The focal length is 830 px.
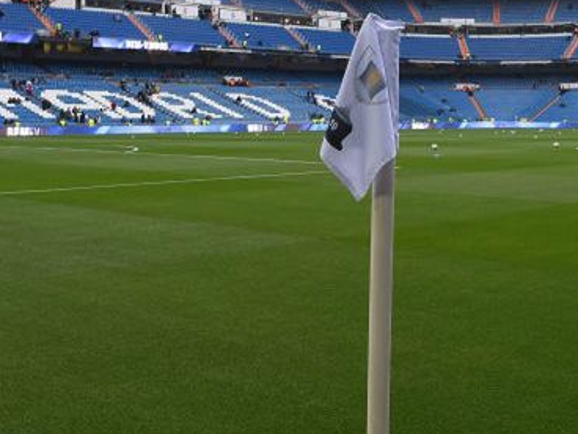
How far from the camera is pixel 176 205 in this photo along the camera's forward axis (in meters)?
14.4

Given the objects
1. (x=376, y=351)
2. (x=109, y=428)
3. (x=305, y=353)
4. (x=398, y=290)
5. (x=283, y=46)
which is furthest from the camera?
(x=283, y=46)

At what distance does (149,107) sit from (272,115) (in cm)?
965

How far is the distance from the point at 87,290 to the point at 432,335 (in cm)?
339

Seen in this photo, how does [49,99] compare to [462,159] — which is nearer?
[462,159]

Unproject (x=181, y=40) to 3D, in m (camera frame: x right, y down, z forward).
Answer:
(-8.17, -13.78, 65.26)

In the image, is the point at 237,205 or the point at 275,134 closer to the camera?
the point at 237,205

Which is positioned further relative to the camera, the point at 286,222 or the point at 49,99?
the point at 49,99

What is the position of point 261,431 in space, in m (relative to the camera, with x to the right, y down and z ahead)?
(-0.13, 1.11, 4.32)

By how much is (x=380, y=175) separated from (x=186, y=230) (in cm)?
945

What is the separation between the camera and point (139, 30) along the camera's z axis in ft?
209

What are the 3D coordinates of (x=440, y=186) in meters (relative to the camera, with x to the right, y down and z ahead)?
(3.26, -0.66, 17.34)

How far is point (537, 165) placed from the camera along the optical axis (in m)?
23.3

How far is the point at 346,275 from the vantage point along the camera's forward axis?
8.23 metres

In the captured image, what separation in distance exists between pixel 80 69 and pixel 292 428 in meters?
62.2

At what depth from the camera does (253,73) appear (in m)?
72.3

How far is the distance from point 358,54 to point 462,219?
10.5 meters

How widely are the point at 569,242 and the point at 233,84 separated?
2365 inches

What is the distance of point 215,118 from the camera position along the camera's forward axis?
195ft

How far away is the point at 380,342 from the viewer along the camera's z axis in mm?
2140

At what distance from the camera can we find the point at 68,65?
63.4 metres

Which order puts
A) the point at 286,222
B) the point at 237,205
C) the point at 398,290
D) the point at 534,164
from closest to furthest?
the point at 398,290
the point at 286,222
the point at 237,205
the point at 534,164

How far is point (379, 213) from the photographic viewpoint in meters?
2.12
